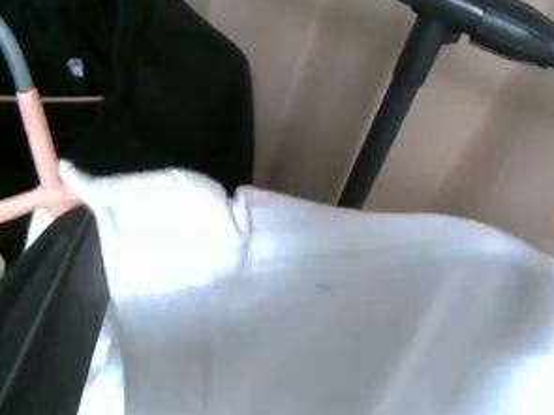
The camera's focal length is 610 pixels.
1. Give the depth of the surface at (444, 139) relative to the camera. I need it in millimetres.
621
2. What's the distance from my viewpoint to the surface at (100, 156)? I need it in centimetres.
61.3
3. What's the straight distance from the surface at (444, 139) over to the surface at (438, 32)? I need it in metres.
0.260
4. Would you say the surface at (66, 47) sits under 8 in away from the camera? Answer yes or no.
no
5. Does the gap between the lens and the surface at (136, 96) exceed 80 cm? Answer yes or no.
no
